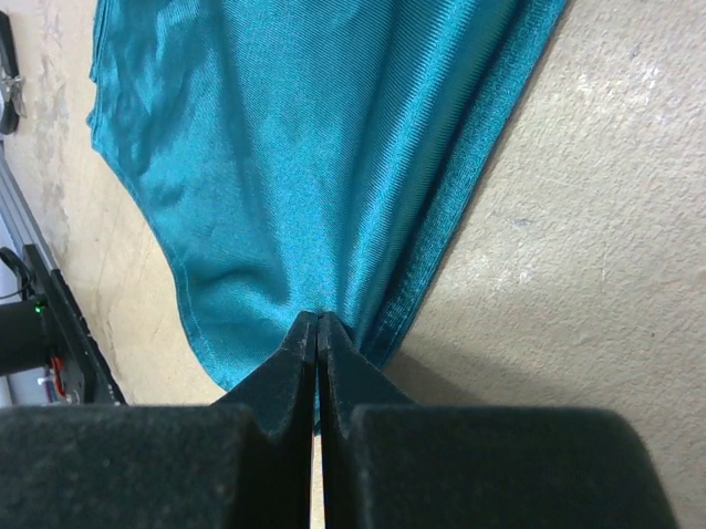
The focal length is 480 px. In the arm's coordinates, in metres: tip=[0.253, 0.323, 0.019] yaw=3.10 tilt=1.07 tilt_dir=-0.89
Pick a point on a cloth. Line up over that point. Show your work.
Cloth: pixel (298, 116)
Going straight down, the gripper lands at: (330, 317)
Offset right in the picture: about -0.012 m
Offset up in the picture: about 0.063 m
Picture right, in the arm's axes = (cos(yaw), sin(yaw)) = (cos(3.10), sin(3.10)) = (-0.999, 0.042)
Picture up, in the arm's axes = (-sin(yaw), cos(yaw)) = (-0.042, -0.999)
Move = offset right * picture right + offset up * picture up = -0.012 * (-0.999, 0.042) + 0.063 * (-0.042, -0.999) = (0.009, -0.063) m
Target = tip + move = (0.253, 0.323) + (0.009, -0.063) = (0.262, 0.260) m
Length of the move = sqrt(0.009^2 + (-0.063)^2) = 0.064 m
Lined up before moving (within 0.02 m)? 0.064 >= 0.02, so no
